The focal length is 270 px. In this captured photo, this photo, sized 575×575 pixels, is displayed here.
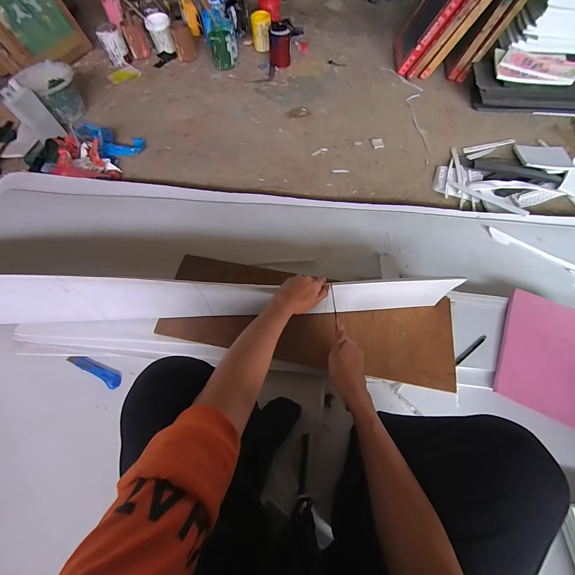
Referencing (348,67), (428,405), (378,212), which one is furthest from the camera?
(348,67)

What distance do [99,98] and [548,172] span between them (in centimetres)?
194.9

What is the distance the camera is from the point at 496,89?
3.587 feet

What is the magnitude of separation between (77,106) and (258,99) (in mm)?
818

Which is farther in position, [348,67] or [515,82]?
[348,67]

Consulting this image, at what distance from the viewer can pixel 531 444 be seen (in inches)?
11.98

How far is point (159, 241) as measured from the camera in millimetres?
926

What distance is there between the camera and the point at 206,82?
1.374 m

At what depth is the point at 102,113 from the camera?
1280mm

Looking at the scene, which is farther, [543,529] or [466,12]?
[466,12]

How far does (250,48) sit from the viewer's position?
4.880 ft

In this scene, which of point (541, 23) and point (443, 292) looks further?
point (541, 23)

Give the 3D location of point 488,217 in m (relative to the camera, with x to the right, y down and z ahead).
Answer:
(0.625, -0.217, 0.849)

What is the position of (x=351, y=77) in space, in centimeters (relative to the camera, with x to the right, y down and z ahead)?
(31.2, -103.0, 134.2)

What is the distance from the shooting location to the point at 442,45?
3.841 feet

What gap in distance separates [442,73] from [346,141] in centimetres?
65.3

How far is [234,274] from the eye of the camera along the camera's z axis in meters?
0.723

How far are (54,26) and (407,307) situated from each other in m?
2.104

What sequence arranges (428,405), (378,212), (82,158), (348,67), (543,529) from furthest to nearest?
(348,67) > (82,158) > (378,212) > (428,405) > (543,529)

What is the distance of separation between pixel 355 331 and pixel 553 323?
0.438 m

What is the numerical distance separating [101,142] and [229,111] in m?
0.564

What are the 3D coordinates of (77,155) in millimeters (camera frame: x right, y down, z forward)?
(-814, -513, 1060)

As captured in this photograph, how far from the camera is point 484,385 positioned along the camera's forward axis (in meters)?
0.596
